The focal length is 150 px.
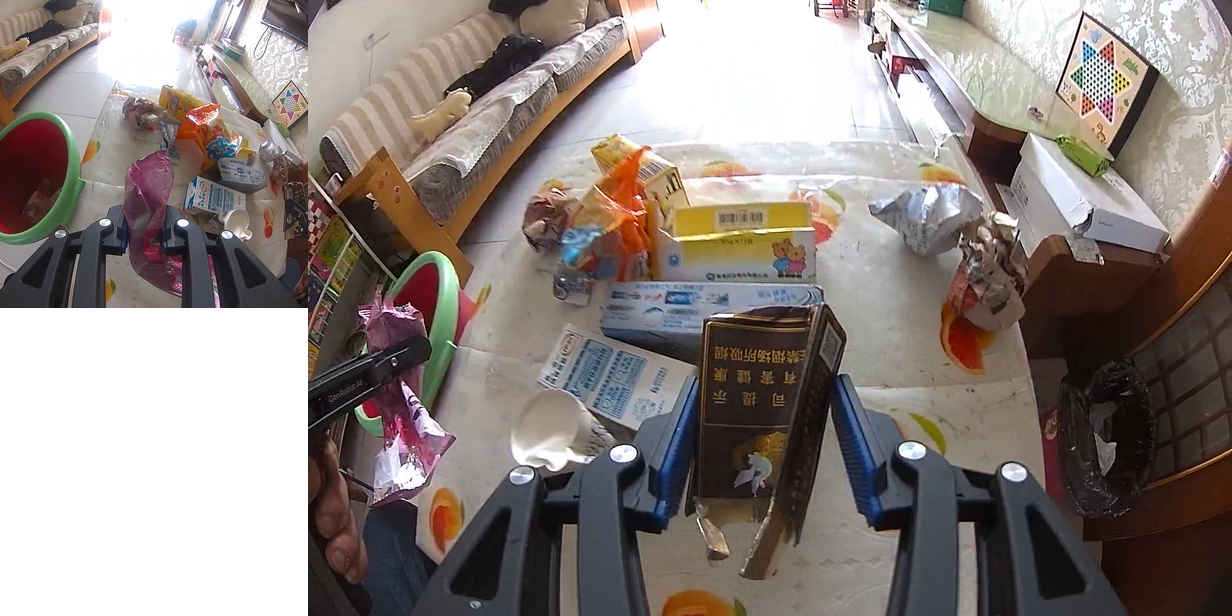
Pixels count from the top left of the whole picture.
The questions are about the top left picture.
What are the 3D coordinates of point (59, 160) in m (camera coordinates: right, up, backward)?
(-0.229, -0.014, -0.302)

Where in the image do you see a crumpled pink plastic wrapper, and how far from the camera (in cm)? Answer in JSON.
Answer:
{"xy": [149, 187], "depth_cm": 7.4}

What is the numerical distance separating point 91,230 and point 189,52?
9.960 feet

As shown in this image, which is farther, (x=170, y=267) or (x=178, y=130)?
(x=178, y=130)

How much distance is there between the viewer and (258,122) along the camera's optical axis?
72.0cm

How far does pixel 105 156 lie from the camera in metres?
0.241

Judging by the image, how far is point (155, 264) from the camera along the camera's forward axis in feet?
0.224

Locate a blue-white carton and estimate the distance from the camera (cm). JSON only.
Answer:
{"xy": [212, 197], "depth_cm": 20.4}

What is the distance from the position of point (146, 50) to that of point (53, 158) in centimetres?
210.5

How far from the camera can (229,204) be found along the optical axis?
0.204 meters

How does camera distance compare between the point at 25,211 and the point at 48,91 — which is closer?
the point at 25,211

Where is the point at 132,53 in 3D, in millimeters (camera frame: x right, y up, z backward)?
(-263, 1351, -1594)

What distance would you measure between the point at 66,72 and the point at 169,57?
1411 mm

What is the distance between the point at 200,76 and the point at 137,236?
6.390 ft

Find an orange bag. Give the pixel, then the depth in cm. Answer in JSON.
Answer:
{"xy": [203, 118], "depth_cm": 25.0}

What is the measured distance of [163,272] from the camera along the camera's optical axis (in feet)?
0.232

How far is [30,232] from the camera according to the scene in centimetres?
11.3

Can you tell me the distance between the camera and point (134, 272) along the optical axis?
15.3 cm

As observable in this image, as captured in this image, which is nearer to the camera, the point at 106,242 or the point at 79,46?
the point at 106,242

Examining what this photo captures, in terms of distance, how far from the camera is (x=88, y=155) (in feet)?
0.767
